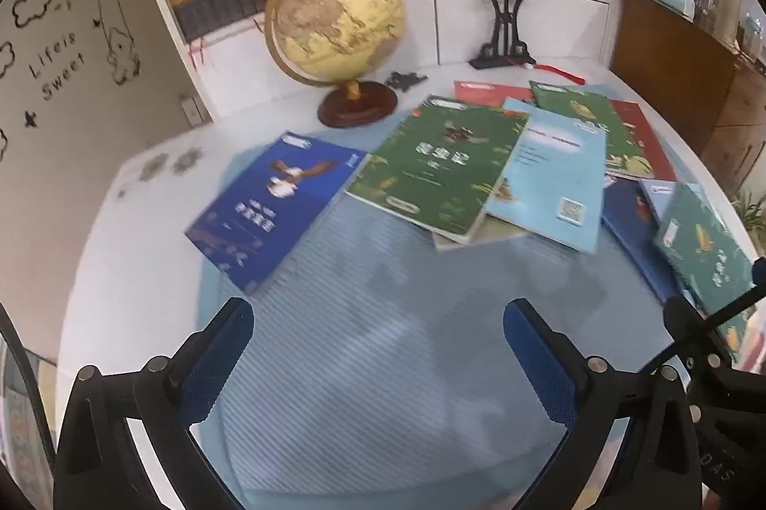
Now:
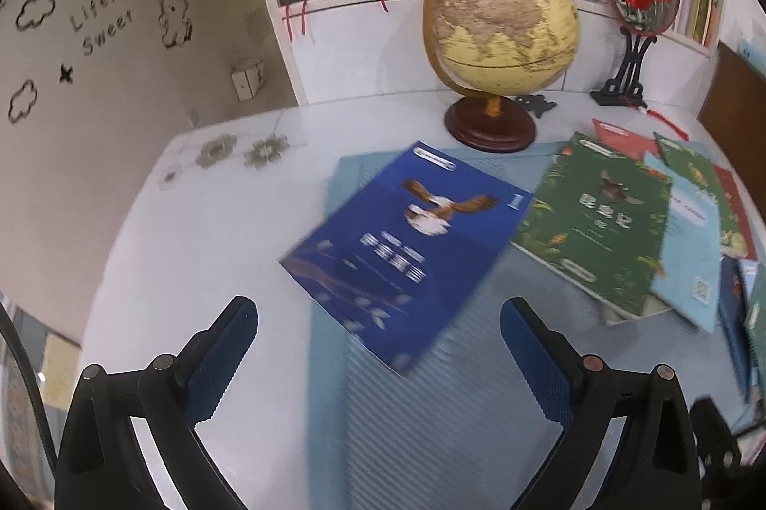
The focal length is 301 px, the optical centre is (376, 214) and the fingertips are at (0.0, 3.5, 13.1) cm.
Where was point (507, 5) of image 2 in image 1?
[315, 9]
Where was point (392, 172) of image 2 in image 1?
[265, 157]
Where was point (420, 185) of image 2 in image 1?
[281, 163]
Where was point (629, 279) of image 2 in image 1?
[457, 206]
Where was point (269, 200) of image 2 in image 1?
[185, 195]
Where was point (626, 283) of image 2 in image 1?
[454, 210]
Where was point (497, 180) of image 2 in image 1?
[342, 148]
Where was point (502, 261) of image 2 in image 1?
[335, 207]
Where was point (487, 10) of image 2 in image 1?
[302, 18]
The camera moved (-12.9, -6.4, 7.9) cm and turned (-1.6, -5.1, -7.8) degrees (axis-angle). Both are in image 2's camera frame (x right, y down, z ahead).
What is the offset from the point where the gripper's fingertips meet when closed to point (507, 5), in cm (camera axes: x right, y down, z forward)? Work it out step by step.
Match in image 1: (315, 9)
Lens distortion: too large to triangulate
Estimated depth ≈ 20.1 cm
Right of the camera ≈ 11.8 cm
Down from the camera ≈ -18.7 cm
From the fingertips = (right, down, depth) - fingertips = (11.8, -18.7, 20.1) - (0.0, 3.5, 13.1) = (11.8, -22.2, 7.0) cm
Would the fingertips close on that exact spot? no
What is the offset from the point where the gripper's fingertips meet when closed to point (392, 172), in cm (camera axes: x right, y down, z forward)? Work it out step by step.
Match in image 1: (265, 157)
Lens distortion: too large to triangulate
Estimated depth ≈ 33.8 cm
Right of the camera = (x - centre x) × depth / focal length = (392 - 376) × 33.8 / 301 = 1.8 cm
Down from the camera = (y - centre y) × depth / focal length = (172 - 214) × 33.8 / 301 = -4.7 cm
From the fingertips = (right, down, depth) - fingertips = (1.8, -4.7, 33.8) - (0.0, 3.5, 13.1) = (1.8, -8.2, 20.7) cm
Would the fingertips close on that exact spot? no
